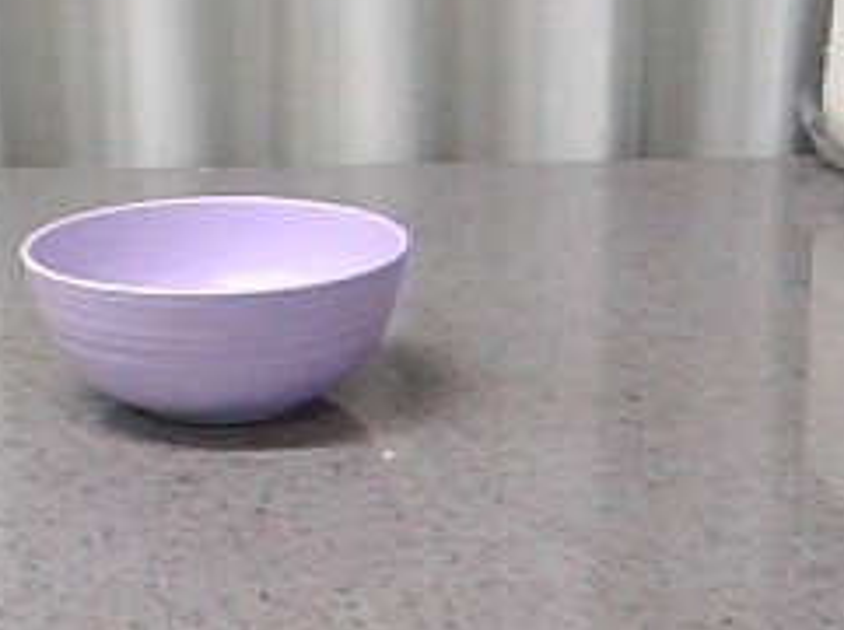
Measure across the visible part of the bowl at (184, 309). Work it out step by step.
Real size ≈ 11.5 cm
Endpoints: (40, 309), (390, 309)
Size in pixels = 390 - 40 = 350 px
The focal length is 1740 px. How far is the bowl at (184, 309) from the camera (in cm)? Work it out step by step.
Depth = focal length × real size / size in pixels = 1740 × 11.5 / 350 = 57.2 cm
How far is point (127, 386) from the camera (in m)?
0.572
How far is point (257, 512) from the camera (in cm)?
52.0
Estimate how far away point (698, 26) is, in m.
1.043
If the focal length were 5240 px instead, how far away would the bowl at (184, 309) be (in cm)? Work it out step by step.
Depth = focal length × real size / size in pixels = 5240 × 11.5 / 350 = 172.2 cm
